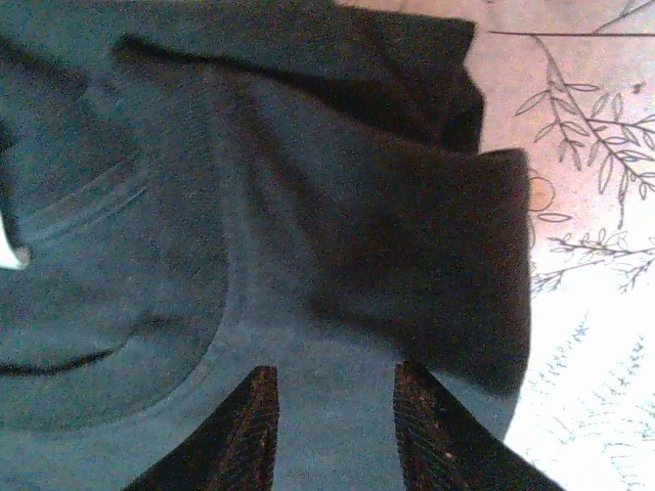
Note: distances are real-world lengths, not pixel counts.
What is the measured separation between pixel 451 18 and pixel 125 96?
3.27 inches

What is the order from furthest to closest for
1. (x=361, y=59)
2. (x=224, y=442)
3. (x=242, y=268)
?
(x=242, y=268), (x=361, y=59), (x=224, y=442)

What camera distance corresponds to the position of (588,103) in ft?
0.32

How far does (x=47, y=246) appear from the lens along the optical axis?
0.385 ft

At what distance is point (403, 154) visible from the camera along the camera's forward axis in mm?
95

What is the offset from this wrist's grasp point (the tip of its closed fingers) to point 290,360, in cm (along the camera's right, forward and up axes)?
(-1.3, 2.2, -0.1)

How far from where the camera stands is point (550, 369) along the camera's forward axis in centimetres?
12.5

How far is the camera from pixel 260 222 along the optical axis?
106mm

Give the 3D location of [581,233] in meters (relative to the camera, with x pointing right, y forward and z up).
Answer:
(0.070, 0.109, 0.004)

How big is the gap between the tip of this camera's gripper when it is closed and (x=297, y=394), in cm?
3.2

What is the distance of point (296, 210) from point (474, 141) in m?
0.05

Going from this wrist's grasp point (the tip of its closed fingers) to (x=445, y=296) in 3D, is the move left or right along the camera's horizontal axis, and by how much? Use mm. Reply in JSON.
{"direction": "right", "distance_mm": 29}

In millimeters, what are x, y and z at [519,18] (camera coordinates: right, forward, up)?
(45, 94, 55)

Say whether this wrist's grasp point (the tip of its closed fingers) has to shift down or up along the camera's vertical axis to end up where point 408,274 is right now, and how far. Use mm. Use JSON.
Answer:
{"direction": "up", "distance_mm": 25}

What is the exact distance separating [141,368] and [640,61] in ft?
0.53

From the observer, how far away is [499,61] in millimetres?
98

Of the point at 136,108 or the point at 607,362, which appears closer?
the point at 136,108

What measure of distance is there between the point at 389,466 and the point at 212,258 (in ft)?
0.29

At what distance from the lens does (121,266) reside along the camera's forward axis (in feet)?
0.39

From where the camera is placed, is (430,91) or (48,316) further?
(48,316)

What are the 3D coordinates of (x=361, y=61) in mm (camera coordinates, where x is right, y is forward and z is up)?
(7, 90, 43)

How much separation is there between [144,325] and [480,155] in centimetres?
10.8

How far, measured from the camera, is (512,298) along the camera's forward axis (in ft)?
0.34

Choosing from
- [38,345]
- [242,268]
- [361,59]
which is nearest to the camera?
[361,59]

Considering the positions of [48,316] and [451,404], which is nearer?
[451,404]

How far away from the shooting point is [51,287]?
123 mm

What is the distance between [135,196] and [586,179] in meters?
0.12
